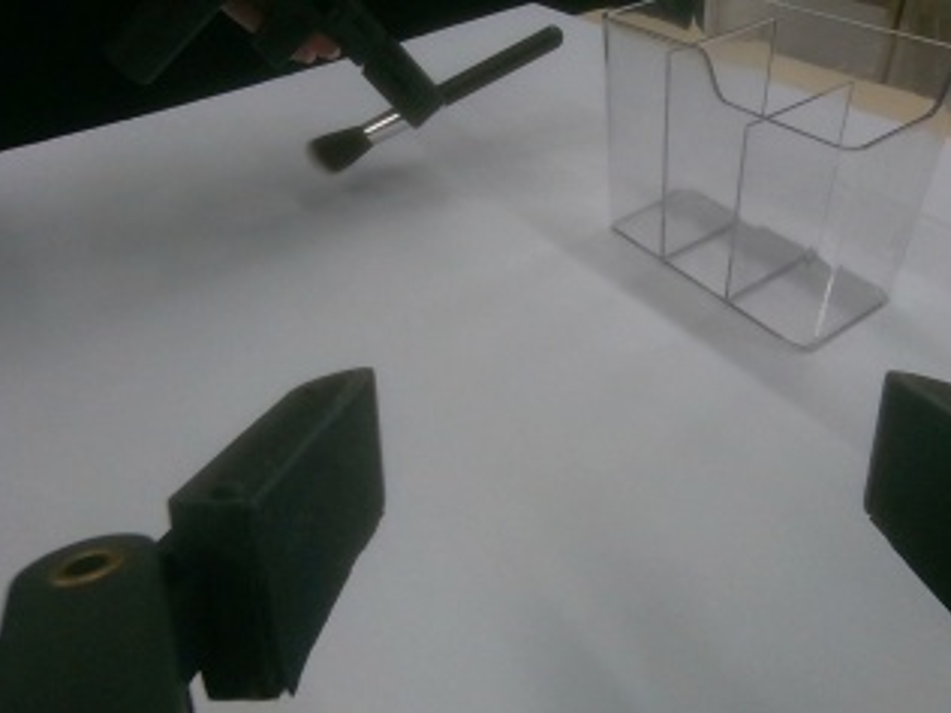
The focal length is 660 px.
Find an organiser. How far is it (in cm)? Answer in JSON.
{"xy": [802, 209], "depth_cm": 22.7}
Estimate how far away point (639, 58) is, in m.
0.259
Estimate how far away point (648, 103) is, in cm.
26.7
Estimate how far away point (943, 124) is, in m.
0.222
